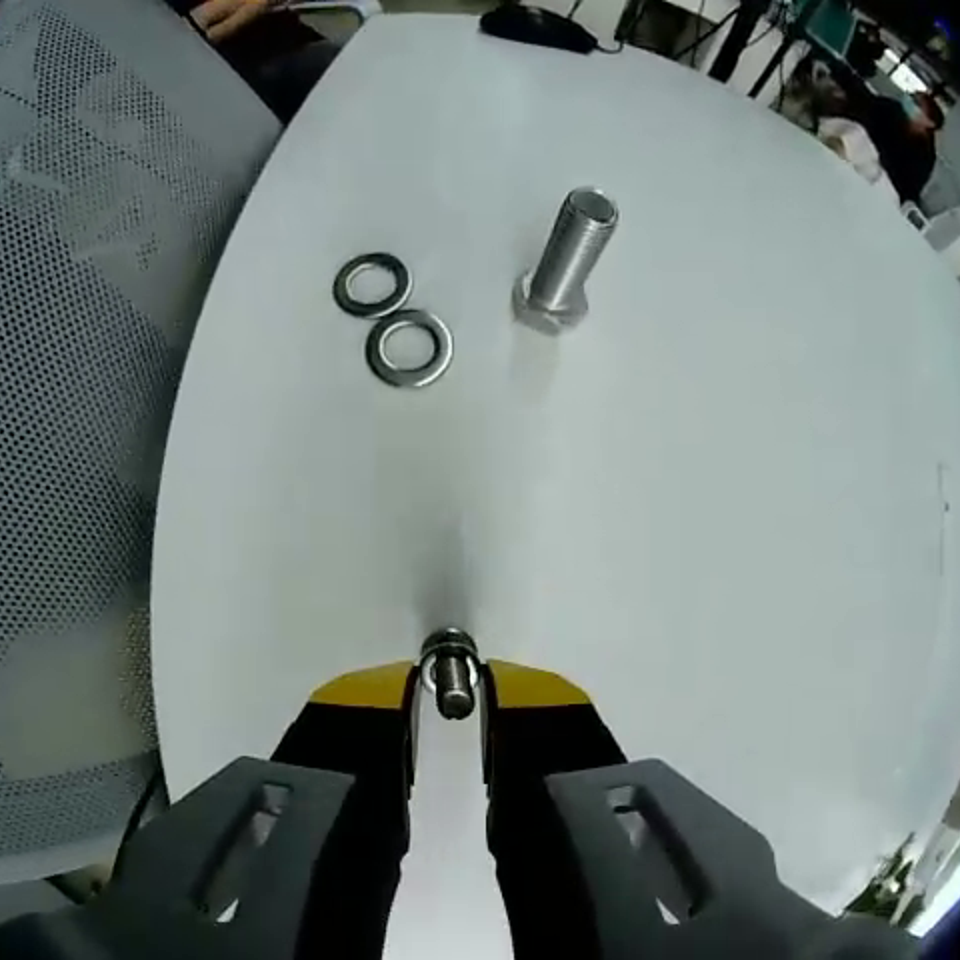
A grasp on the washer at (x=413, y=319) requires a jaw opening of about 3.6 cm.
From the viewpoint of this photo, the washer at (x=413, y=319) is 17.3 cm away.
